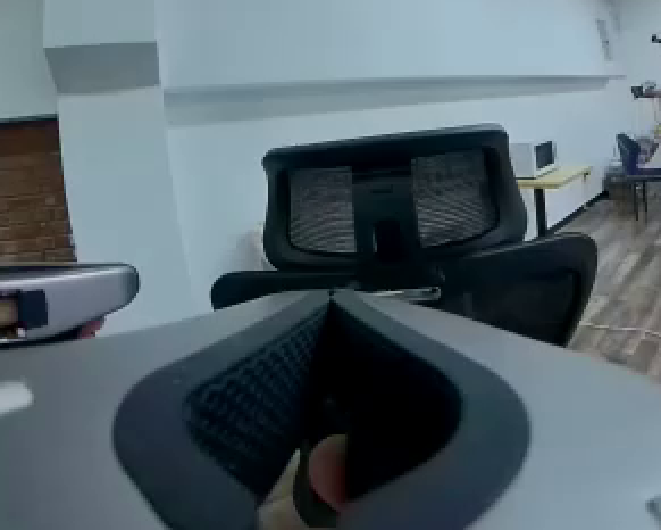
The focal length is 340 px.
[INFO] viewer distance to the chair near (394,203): 332 mm.
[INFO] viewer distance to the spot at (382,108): 1886 mm.
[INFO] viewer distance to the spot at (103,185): 1216 mm.
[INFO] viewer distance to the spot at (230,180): 1636 mm.
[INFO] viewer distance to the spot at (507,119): 2381 mm.
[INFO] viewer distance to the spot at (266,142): 1659 mm.
